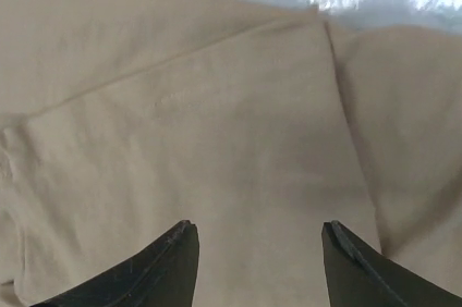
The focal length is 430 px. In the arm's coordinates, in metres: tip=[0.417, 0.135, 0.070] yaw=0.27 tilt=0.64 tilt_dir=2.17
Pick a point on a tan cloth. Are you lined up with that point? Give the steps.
Tan cloth: at (208, 112)
Going straight down, the gripper lands at: (288, 184)
Offset right in the picture ≈ -0.039 m
Offset up in the picture ≈ 0.033 m
Picture right, in the arm's axes = (cos(yaw), sin(yaw)) = (cos(0.27), sin(0.27)) = (0.964, 0.267)
Picture up, in the arm's axes = (-sin(yaw), cos(yaw)) = (-0.267, 0.964)
Move = offset right * picture right + offset up * picture up = -0.039 * (0.964, 0.267) + 0.033 * (-0.267, 0.964) = (-0.046, 0.021) m
Target = tip + move = (0.417, 0.135) + (-0.046, 0.021) = (0.371, 0.156) m
Distance to move = sqrt((-0.046)^2 + 0.021^2) = 0.051 m
Lined up (within 0.02 m)? 0.051 >= 0.02, so no
